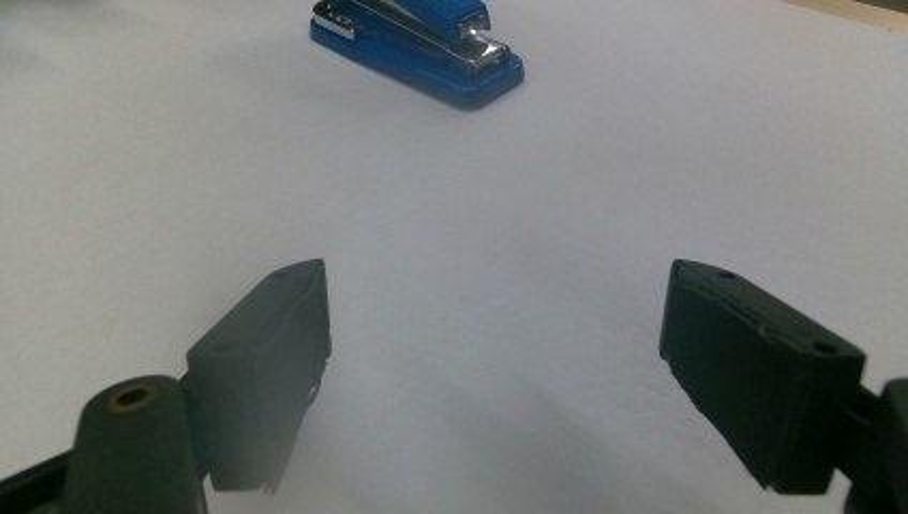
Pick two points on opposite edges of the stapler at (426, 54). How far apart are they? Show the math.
True size: about 9.7 cm
Opposite edges: (341, 54), (515, 54)
Apparent size = 515 - 341 = 174 px
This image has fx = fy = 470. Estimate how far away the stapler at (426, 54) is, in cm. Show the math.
Depth = focal length * true size / apparent size = 470 * 9.7 / 174 = 26.2 cm
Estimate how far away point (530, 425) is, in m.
0.130
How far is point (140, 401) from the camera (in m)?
0.062
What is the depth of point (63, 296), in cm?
15.9
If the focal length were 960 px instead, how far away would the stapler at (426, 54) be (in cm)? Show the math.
Depth = focal length * true size / apparent size = 960 * 9.7 / 174 = 53.5 cm
